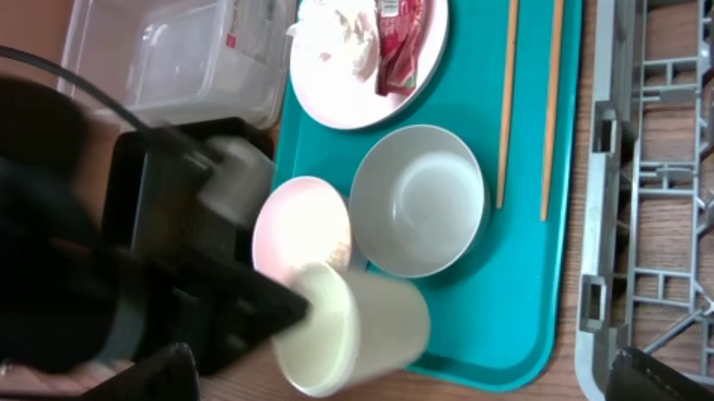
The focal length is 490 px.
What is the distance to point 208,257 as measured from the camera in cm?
25.5

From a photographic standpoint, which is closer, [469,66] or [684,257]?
[684,257]

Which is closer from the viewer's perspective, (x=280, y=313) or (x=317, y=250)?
(x=280, y=313)

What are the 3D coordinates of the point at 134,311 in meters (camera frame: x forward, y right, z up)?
(0.239, -0.104, -0.052)

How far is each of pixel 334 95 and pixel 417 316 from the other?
0.258 metres

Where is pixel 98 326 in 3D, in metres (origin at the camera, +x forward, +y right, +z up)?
(0.231, -0.116, -0.057)

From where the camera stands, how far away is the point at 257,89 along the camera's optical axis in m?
0.527

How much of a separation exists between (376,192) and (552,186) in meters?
0.146

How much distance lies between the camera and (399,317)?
31.1cm

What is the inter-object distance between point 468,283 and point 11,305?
0.292 meters

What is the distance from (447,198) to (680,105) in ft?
0.602

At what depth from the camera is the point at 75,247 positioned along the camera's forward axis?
8.88 inches

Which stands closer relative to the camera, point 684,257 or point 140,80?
point 684,257

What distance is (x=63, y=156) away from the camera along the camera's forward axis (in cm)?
19.4

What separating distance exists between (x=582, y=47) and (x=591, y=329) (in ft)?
0.745

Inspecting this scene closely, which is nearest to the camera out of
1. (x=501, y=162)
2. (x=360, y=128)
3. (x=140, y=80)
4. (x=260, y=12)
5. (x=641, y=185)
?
(x=641, y=185)

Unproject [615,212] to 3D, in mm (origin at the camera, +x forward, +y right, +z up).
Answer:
(257, 143, -7)

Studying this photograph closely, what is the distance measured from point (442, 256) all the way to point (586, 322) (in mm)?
161

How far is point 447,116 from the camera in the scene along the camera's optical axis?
0.423 metres

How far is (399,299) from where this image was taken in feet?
1.040

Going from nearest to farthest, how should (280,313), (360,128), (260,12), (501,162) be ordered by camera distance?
(280,313), (501,162), (360,128), (260,12)

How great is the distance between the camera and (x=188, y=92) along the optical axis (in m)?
0.665

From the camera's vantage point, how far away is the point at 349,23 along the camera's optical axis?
0.465m
